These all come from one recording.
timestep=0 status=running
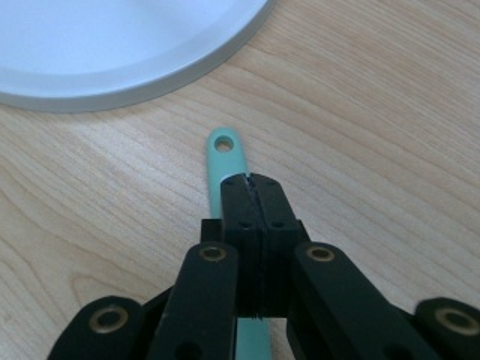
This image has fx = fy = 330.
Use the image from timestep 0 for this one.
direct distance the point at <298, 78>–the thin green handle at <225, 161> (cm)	5.6
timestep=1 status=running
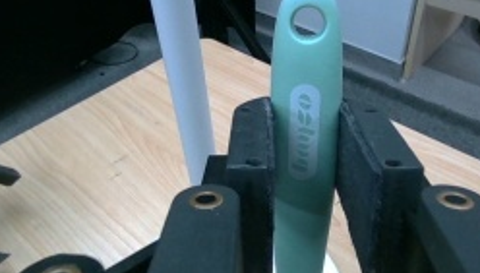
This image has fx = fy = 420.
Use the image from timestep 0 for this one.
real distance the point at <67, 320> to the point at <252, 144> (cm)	10.3
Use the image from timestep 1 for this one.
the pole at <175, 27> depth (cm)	17.5
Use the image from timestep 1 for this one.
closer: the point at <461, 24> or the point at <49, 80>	point at <49, 80>
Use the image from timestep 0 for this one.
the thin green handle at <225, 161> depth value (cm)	13.6
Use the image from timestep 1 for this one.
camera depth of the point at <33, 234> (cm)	47.2
